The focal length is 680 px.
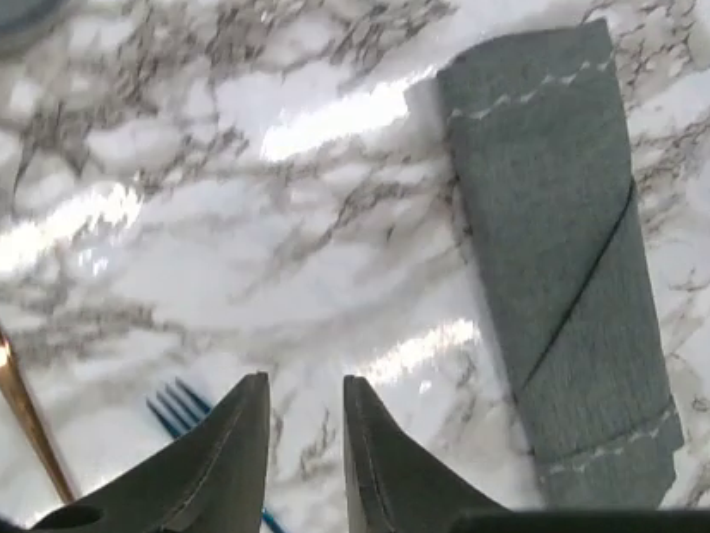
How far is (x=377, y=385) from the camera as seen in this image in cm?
33.3

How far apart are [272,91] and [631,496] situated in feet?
0.893

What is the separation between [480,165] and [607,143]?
0.069m

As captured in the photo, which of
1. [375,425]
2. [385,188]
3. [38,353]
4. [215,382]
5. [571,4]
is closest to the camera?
[375,425]

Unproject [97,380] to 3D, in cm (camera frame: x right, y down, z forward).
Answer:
(-11.5, 5.1, 29.3)

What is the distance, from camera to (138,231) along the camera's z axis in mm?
296

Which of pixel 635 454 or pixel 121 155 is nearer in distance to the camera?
pixel 121 155

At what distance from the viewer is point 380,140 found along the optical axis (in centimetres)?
32.7

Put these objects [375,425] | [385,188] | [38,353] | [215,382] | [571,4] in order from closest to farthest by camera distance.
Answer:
[375,425] → [38,353] → [215,382] → [385,188] → [571,4]

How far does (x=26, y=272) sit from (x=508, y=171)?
22.0 cm

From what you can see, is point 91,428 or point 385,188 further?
point 385,188

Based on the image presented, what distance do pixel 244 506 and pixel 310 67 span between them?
0.811ft

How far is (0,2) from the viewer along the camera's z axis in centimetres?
27.2

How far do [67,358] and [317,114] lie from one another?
0.517 feet

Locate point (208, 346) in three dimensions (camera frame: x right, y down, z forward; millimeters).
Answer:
(-68, 37, 307)

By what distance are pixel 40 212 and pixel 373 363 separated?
0.549ft

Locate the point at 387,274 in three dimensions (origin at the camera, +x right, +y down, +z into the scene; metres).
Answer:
(0.016, 0.004, 0.331)

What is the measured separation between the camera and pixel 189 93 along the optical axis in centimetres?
30.0

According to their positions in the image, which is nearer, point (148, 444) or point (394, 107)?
point (148, 444)

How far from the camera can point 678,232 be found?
38.1 cm

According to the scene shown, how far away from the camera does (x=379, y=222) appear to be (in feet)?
1.078

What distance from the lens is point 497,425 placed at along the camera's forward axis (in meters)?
0.354

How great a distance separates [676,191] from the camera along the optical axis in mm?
379
